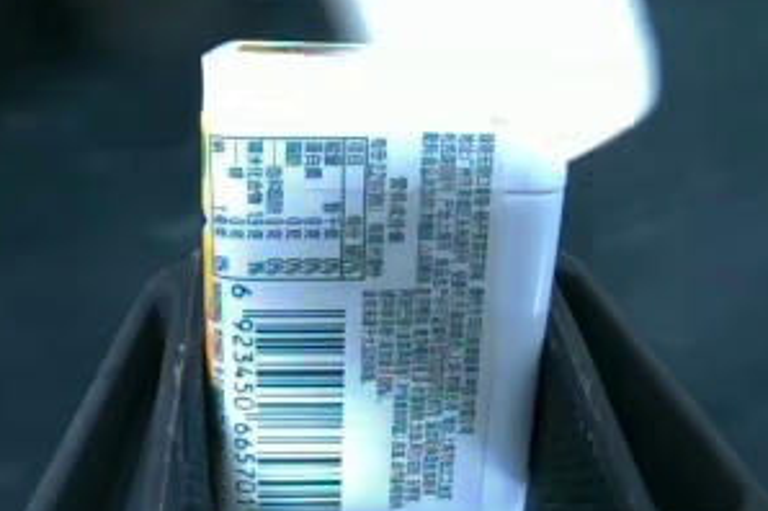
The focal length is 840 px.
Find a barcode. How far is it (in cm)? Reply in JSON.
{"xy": [295, 414], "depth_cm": 10.0}
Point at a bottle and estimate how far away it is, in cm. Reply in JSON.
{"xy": [393, 143], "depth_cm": 9.0}
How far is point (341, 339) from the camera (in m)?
0.097
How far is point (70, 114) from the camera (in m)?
0.192
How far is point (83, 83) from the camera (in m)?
0.192
